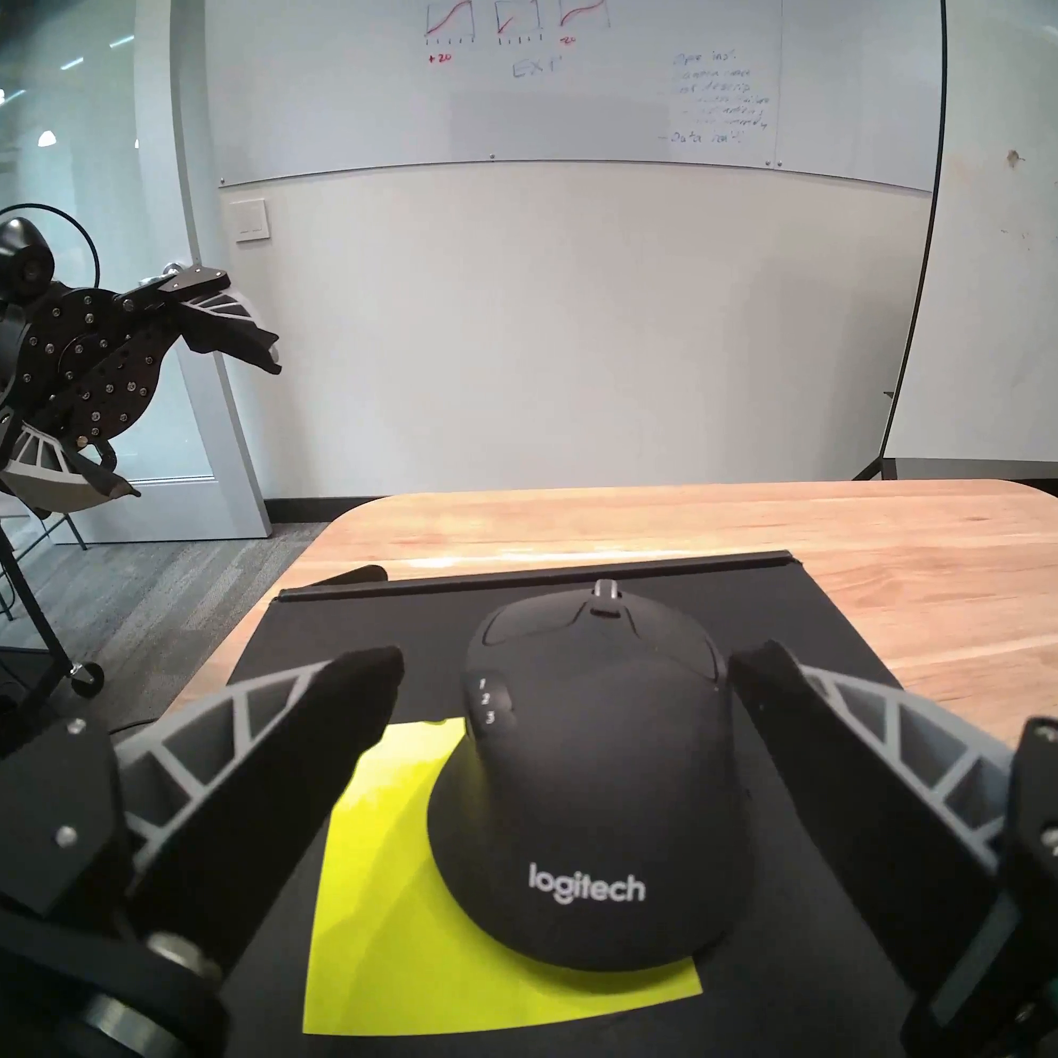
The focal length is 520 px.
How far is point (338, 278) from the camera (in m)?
1.604
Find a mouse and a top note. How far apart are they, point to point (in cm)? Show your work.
Mouse: at (598, 776), depth: about 8.8 cm
Top note: at (405, 923), depth: about 9.6 cm
Offset in the image plane: about 5.6 cm
Depth offset = 9.6 - 8.8 = 0.8 cm
Total distance = sqrt(offset in the image plane^2 + depth offset^2) = sqrt(5.6^2 + 0.8^2) = 5.7 cm
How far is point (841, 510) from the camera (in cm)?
56.9
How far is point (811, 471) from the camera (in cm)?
199.6
